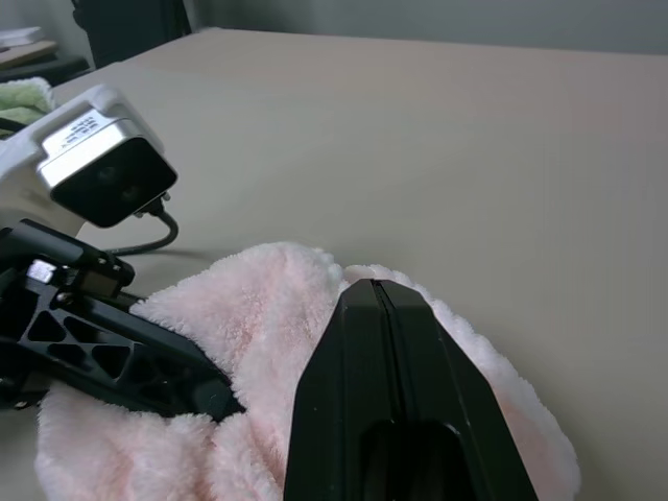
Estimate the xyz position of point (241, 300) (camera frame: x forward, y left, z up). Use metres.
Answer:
(0.129, 0.027, -0.015)

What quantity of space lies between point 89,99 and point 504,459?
0.179m

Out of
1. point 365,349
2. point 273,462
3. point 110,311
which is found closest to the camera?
point 365,349

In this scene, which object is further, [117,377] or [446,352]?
[117,377]

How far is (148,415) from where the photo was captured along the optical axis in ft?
0.382

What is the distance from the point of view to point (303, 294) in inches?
4.92

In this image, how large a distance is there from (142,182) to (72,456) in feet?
0.315

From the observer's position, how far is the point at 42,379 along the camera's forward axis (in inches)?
5.42

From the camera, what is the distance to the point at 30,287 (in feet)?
0.438

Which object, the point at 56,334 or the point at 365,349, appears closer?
the point at 365,349

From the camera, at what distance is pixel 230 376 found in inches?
4.50

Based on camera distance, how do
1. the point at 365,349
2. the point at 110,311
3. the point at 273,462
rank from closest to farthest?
the point at 365,349
the point at 273,462
the point at 110,311

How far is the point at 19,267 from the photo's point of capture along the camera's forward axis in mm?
138

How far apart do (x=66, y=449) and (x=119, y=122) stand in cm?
11.1

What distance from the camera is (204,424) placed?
11.0 centimetres

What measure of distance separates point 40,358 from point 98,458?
41mm

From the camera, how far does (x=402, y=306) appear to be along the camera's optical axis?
0.076 meters

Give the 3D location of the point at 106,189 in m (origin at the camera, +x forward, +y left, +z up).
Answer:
(0.153, 0.083, 0.023)

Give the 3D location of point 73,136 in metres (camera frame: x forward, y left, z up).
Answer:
(0.153, 0.096, 0.043)

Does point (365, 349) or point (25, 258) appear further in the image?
point (25, 258)

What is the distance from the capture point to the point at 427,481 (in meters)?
0.061

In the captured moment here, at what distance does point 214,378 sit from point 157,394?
0.018m

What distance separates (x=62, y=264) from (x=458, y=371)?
134 millimetres
